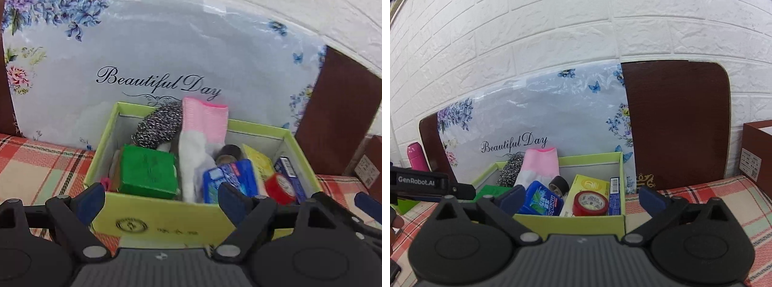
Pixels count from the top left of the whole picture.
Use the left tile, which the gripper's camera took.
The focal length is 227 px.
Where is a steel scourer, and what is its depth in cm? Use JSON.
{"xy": [161, 122], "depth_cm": 29.4}
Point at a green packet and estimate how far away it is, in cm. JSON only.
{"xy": [147, 171], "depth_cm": 24.6}
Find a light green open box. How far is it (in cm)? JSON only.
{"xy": [164, 221], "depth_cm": 21.7}
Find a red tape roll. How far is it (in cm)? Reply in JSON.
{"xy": [280, 186], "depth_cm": 24.3}
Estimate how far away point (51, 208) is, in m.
0.084
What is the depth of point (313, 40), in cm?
25.9
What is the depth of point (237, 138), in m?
0.340
